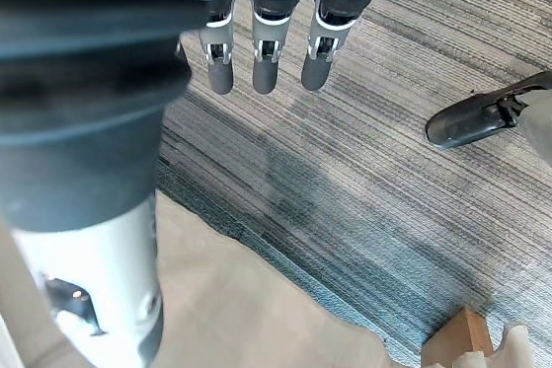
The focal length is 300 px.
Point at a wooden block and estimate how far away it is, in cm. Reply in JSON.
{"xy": [465, 333], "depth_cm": 52.9}
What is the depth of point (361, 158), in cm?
59.5
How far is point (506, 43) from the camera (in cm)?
47.5
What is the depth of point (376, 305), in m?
0.643
